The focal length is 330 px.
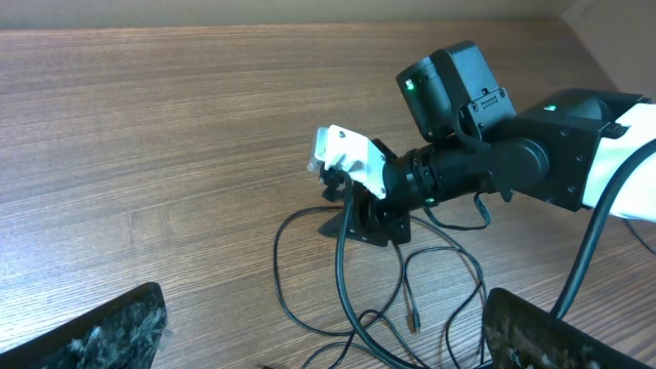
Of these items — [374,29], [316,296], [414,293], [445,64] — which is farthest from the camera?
[374,29]

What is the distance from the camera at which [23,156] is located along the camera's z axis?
0.366 metres

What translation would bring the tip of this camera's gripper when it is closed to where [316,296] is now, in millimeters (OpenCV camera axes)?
(-13, 94, 287)

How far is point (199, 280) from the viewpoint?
35.9 centimetres

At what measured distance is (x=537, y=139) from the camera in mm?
213

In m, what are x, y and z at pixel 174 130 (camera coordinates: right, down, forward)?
(-0.198, -0.070, 0.425)

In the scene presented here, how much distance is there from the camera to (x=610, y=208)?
0.627ft

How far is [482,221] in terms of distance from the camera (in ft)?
1.594

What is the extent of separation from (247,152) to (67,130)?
211 millimetres

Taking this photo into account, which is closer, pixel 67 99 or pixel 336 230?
pixel 336 230

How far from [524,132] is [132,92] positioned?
0.450 m

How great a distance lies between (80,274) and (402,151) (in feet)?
1.397

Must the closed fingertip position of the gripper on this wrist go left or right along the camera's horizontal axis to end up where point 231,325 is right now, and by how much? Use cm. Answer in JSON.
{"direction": "left", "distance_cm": 10.2}

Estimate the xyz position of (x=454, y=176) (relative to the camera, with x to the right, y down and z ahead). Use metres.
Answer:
(0.106, -0.007, 0.280)

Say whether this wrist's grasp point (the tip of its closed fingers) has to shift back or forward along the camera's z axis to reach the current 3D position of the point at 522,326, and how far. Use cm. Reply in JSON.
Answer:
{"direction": "back", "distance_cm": 1.8}

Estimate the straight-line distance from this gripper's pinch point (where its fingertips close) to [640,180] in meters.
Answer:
0.196

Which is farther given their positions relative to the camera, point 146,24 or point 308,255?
point 146,24

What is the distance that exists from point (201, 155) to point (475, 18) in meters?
0.640

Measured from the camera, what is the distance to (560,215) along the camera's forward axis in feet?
1.738

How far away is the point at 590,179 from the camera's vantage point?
0.199 metres

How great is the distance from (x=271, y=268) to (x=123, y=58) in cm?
35.0

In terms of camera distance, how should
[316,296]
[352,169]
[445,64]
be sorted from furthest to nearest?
[316,296], [352,169], [445,64]

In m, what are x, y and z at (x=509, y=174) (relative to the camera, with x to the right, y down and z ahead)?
(0.124, -0.007, 0.226)

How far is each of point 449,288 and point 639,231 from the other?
399 mm

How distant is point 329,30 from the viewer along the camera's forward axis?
577 mm

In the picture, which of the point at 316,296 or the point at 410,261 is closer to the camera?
the point at 316,296

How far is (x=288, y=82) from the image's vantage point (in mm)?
505
